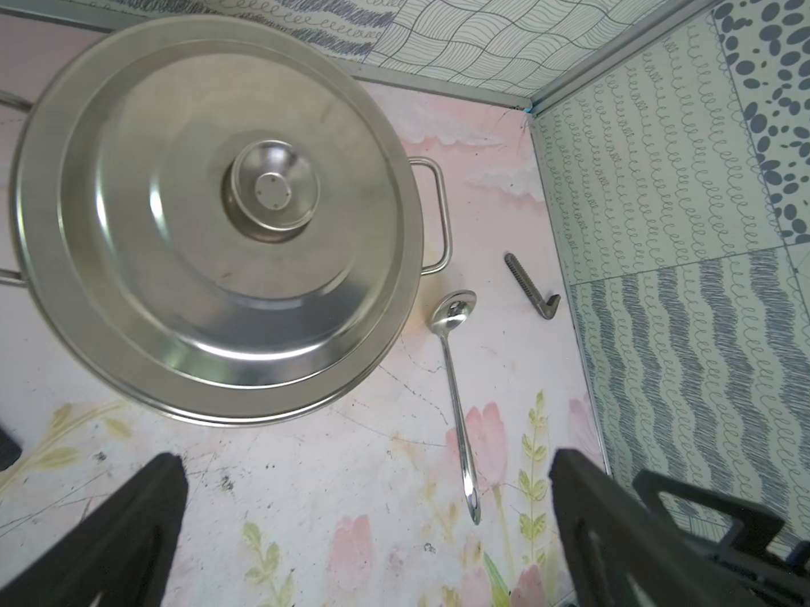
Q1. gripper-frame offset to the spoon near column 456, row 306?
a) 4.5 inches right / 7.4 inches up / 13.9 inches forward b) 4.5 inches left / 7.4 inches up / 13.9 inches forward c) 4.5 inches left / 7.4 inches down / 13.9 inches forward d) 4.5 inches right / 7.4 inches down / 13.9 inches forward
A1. d)

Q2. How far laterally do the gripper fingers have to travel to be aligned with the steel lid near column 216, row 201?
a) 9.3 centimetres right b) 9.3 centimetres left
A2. b)

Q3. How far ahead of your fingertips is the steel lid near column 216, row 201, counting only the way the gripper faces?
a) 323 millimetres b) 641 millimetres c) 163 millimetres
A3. c)

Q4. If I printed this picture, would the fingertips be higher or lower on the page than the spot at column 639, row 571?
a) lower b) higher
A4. b)

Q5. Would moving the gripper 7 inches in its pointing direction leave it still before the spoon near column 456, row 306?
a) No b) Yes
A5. b)

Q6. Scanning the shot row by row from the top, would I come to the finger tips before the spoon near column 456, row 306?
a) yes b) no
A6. b)

